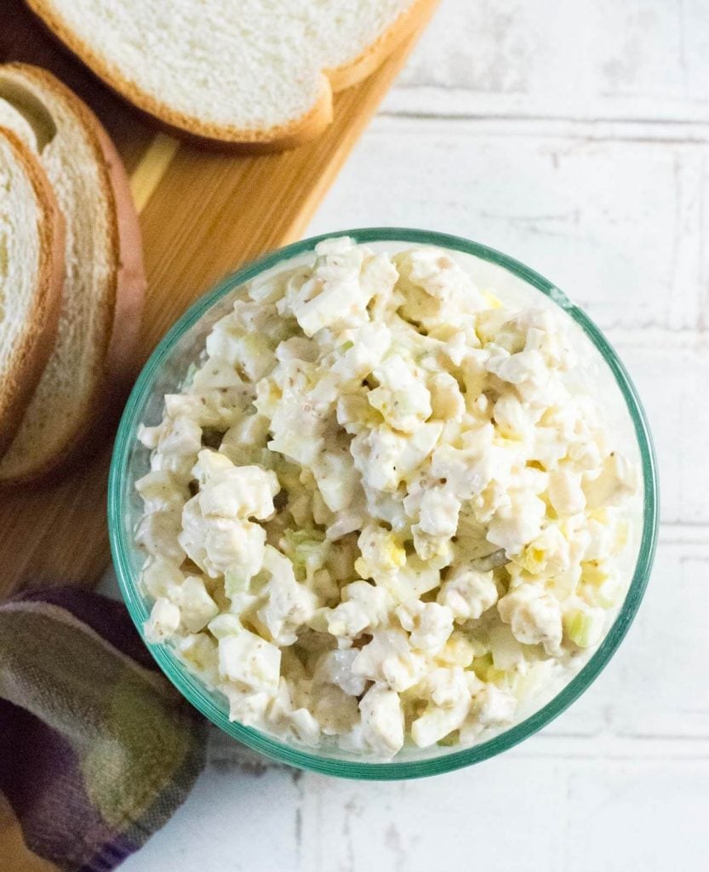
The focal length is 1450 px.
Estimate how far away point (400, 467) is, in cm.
39.8
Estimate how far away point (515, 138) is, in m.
0.546
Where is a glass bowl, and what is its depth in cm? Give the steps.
Location: (174, 375)
Edge pixels: (108, 494), (653, 507)
Apparent size = sqrt((653 - 108)**2 + (507 - 494)**2) = 545 px
Real size ~ 17.4 cm
Depth = focal length * real size / apparent size = 1450 * 17.4 / 545 = 46.3 cm
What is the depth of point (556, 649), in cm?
41.1
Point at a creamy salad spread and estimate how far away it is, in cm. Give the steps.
Location: (381, 507)
Edge pixels: (357, 751), (409, 252)
Apparent size = sqrt((409 - 357)**2 + (751 - 252)**2) = 502 px
Real size ~ 14.2 cm
Depth = focal length * real size / apparent size = 1450 * 14.2 / 502 = 41.0 cm
